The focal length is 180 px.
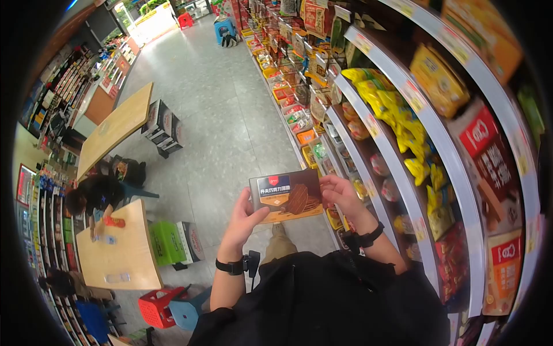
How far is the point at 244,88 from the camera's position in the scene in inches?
82.68

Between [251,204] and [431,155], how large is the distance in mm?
510

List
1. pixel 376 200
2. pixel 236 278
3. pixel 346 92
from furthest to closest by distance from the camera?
pixel 376 200 > pixel 346 92 > pixel 236 278

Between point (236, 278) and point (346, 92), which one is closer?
point (236, 278)

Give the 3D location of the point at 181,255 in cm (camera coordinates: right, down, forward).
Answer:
(-87.2, 69.4, 122.3)

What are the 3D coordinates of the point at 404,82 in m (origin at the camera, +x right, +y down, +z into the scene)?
(0.277, -0.210, 0.291)

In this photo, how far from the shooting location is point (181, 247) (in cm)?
124.9

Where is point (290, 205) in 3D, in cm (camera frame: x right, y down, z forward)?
(1.5, 6.6, 37.2)

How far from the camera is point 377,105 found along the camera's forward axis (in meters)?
0.45

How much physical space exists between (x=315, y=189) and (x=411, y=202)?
30.4cm

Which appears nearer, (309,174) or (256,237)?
(309,174)

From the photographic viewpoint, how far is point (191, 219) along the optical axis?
5.165ft

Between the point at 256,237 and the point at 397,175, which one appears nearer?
the point at 397,175

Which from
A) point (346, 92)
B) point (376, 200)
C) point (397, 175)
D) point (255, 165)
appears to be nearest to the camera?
point (397, 175)

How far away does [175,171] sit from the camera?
177.7 cm

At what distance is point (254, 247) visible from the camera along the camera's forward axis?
153.0 centimetres

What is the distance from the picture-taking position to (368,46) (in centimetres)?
33.6

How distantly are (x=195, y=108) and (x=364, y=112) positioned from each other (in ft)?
7.28

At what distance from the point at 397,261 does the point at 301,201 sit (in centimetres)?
29.2

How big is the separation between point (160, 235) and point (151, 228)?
117 mm

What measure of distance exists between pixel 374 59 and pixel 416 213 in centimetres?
43.4

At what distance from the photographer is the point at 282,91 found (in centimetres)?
174.3

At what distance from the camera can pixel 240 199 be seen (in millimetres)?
389
